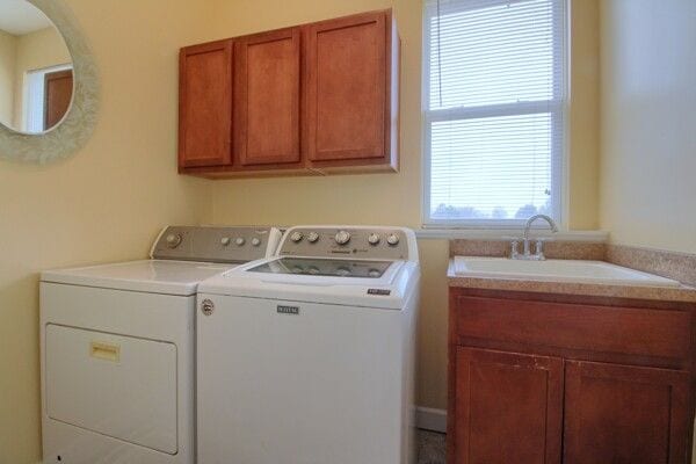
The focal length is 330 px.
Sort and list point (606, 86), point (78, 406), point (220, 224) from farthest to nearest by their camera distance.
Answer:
point (220, 224) > point (606, 86) > point (78, 406)

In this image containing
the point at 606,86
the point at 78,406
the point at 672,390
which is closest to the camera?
the point at 672,390

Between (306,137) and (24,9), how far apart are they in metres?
1.22

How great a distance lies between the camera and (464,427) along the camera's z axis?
1.25 metres

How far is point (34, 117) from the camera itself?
1362mm

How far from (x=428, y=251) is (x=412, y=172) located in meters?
0.46

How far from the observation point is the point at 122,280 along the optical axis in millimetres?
1229

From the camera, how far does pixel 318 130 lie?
1.71 m

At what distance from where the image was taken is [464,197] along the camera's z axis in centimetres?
190

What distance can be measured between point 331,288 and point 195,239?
3.60ft

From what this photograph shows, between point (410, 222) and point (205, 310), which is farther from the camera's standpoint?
point (410, 222)

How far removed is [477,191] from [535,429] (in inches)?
45.7

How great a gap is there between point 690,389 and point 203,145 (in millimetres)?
2333

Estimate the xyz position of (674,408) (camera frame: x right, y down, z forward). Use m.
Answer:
(1.03, 0.56, 1.06)

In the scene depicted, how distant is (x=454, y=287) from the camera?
4.11ft

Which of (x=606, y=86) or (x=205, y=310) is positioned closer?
(x=205, y=310)

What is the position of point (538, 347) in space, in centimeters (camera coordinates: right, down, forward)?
(67, 41, 118)

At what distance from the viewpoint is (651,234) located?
1290 mm

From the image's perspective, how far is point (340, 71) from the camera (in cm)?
167

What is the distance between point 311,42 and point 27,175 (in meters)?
1.38

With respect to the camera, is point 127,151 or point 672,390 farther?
point 127,151

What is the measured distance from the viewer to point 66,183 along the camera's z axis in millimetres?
1474

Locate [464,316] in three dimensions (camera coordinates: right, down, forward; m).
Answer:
(0.44, 0.32, 1.25)
